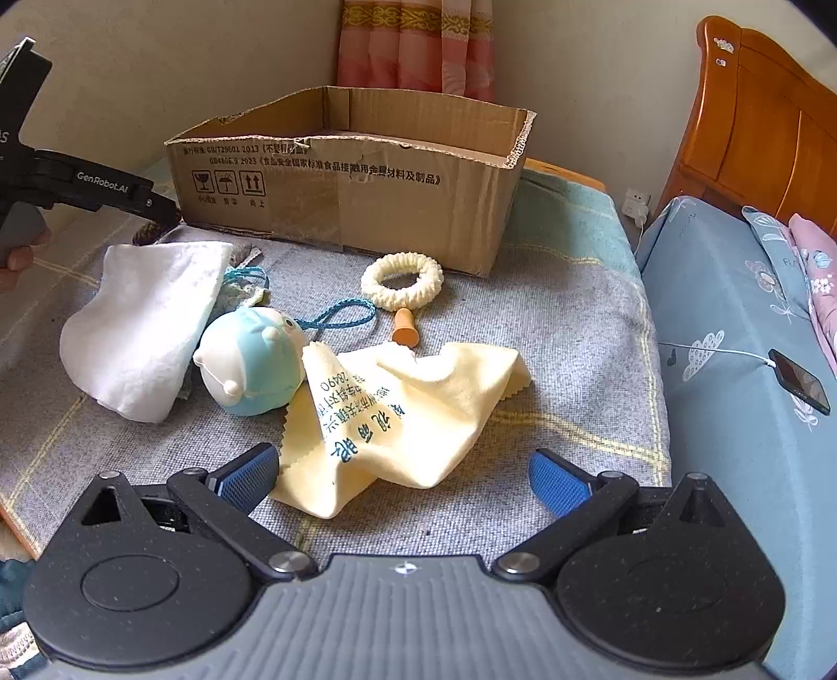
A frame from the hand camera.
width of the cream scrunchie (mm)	47
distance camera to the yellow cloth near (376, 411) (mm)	140
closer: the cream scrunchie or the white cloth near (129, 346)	white cloth
